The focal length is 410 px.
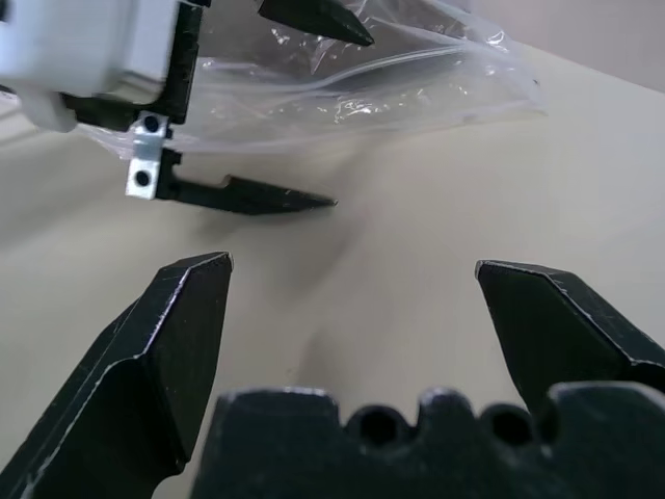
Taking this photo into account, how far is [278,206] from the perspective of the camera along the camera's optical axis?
171 millimetres

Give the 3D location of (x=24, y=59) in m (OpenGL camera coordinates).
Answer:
(-0.061, 0.038, -0.082)

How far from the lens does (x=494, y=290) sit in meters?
0.094

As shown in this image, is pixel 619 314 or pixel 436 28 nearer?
pixel 619 314

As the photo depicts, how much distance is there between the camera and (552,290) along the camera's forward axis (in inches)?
2.83

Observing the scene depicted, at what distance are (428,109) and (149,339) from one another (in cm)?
20.2

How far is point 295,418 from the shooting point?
0.171ft

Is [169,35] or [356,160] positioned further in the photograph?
[356,160]

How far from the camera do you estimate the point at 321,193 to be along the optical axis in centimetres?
18.8

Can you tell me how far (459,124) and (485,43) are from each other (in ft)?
0.201

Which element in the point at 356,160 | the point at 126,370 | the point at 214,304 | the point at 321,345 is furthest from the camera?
the point at 356,160

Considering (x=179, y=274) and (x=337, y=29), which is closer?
(x=179, y=274)

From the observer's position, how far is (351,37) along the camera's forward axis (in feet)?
0.588

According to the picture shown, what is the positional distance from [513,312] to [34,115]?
0.458ft

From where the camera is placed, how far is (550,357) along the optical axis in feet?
0.242

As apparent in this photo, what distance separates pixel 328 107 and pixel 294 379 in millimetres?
144

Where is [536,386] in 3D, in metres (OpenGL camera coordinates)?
(0.040, -0.027, -0.079)

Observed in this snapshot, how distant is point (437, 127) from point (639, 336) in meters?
0.174

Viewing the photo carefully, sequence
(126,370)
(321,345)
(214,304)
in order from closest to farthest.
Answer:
(126,370)
(214,304)
(321,345)

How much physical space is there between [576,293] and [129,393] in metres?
0.073

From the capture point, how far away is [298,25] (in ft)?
0.575

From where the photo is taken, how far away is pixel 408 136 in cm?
21.3

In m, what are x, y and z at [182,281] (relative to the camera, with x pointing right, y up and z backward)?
(-0.026, -0.006, -0.072)
